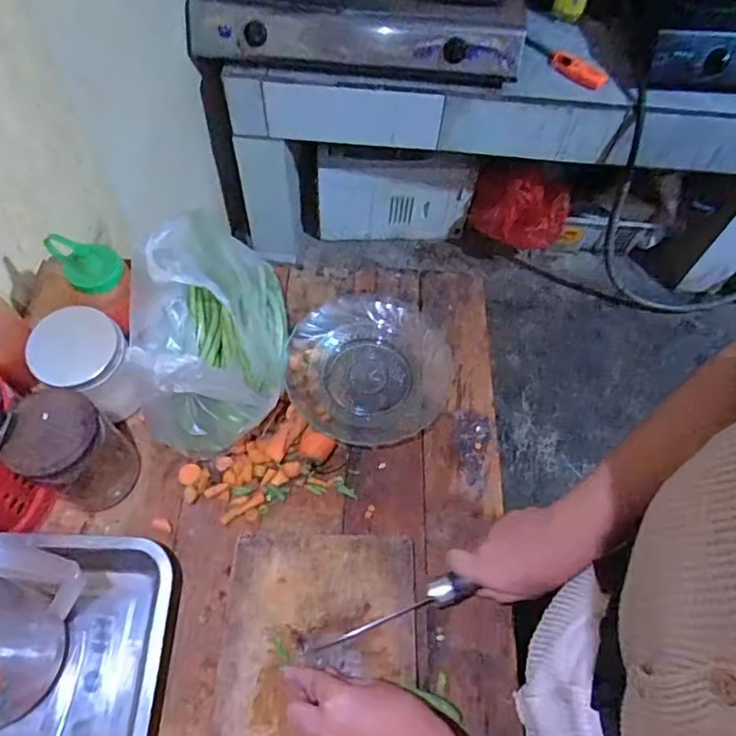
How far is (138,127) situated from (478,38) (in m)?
0.891

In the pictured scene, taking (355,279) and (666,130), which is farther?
(666,130)

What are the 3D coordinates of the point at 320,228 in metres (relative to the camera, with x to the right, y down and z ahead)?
(-0.143, -0.421, 1.684)

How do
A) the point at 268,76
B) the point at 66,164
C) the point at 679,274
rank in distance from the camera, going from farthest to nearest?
the point at 679,274, the point at 268,76, the point at 66,164

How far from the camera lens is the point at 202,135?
1503mm

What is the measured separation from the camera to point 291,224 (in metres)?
1.633

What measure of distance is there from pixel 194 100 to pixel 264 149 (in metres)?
0.247

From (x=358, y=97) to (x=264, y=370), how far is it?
2.842 ft

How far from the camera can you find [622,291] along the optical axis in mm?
1684

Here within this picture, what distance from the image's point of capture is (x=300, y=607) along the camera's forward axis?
532mm

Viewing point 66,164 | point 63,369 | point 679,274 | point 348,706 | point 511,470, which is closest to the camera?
point 348,706

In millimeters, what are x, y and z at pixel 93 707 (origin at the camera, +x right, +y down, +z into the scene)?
(-243, 301, 495)

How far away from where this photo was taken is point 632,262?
5.538ft

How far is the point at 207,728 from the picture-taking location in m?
0.491

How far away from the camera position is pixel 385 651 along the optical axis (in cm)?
51.3

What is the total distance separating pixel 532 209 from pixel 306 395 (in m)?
1.235

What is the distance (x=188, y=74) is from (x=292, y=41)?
320 millimetres

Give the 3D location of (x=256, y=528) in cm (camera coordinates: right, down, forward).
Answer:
(-11.5, 16.7, 58.0)

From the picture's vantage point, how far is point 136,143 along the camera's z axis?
4.963 feet

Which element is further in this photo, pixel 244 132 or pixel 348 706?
pixel 244 132

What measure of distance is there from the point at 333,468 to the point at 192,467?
15.1 cm

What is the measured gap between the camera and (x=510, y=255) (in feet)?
5.824
